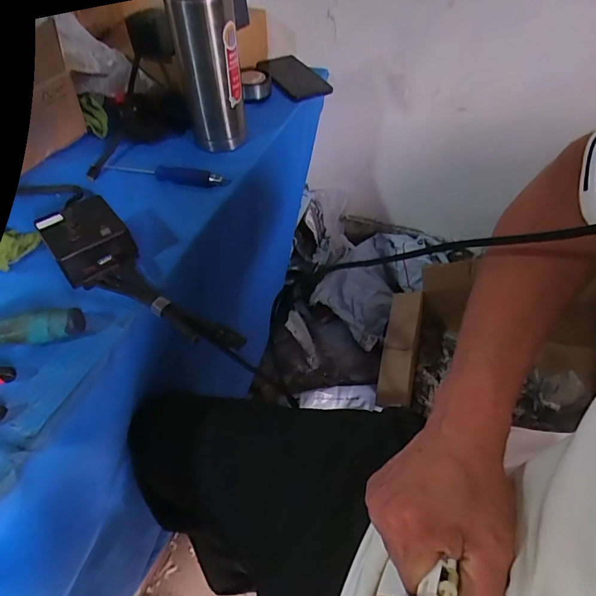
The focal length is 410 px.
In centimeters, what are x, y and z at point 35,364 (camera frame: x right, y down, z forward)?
(-23.5, 5.9, 36.9)

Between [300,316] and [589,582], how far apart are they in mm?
849

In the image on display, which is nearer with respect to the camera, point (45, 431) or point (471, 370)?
point (471, 370)

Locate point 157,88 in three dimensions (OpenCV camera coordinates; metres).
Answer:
(-0.213, -0.318, 0.623)

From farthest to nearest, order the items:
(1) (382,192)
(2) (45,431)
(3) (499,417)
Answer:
(1) (382,192) → (2) (45,431) → (3) (499,417)

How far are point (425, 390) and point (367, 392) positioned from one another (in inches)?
5.29

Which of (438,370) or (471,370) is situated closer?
(471,370)

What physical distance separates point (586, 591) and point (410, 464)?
0.101 m

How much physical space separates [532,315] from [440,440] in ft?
0.351

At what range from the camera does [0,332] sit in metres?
0.364

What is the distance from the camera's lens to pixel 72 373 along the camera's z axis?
1.185 feet

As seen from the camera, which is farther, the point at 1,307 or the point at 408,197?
the point at 408,197

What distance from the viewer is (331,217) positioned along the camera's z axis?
0.954 meters

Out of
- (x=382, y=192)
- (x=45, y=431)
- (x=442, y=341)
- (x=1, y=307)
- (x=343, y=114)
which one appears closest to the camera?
(x=45, y=431)

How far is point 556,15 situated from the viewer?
636mm

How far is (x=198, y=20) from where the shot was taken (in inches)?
18.94

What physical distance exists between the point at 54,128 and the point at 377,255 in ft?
2.244

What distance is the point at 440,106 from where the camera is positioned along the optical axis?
29.01 inches

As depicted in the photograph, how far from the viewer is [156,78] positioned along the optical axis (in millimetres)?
644

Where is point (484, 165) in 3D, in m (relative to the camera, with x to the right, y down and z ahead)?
(0.389, -0.276, 0.856)

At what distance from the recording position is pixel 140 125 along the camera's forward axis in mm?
656

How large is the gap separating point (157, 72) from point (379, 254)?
1.963 ft

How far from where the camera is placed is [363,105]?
813 millimetres
